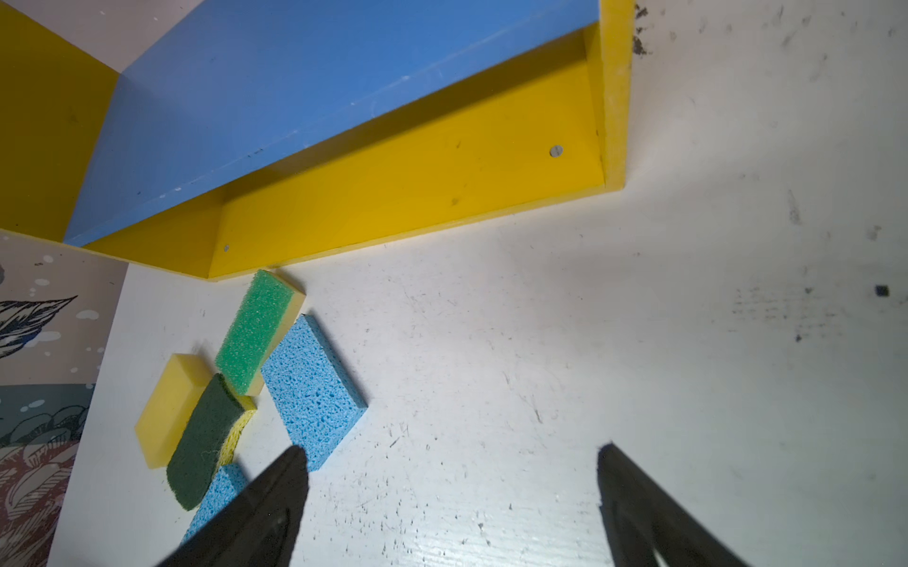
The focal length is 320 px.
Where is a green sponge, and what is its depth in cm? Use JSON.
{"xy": [272, 302], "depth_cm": 34.1}
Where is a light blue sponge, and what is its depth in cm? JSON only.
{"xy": [319, 404], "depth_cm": 28.9}
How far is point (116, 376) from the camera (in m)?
0.504
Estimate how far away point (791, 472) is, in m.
0.161
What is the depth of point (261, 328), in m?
0.341
